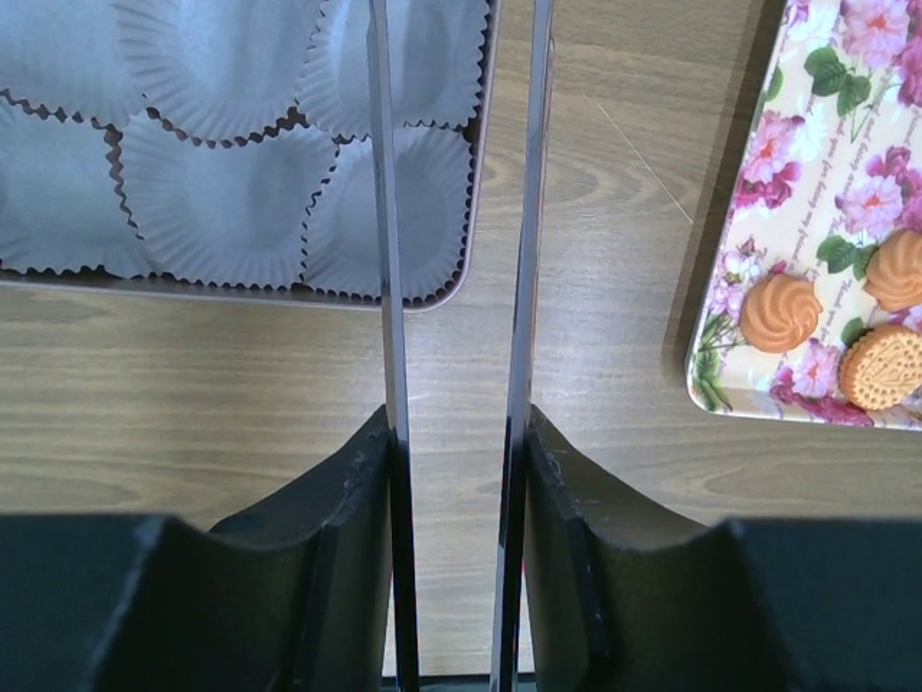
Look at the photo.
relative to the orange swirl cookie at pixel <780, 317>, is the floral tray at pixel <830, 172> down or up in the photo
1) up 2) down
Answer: 1) up
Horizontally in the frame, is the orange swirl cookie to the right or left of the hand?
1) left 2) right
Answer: 2) right
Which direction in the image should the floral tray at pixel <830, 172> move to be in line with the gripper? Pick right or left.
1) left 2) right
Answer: 1) left
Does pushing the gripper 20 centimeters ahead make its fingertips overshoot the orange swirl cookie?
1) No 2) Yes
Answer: 2) Yes
